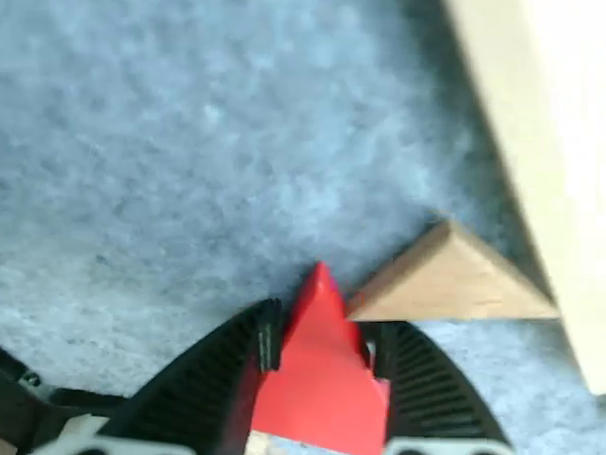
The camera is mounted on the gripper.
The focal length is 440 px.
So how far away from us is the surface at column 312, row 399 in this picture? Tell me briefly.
14 cm from the camera.
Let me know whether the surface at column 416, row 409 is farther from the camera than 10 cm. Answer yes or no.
No.
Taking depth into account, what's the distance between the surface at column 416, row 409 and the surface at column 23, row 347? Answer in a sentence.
That's roughly 13 cm.
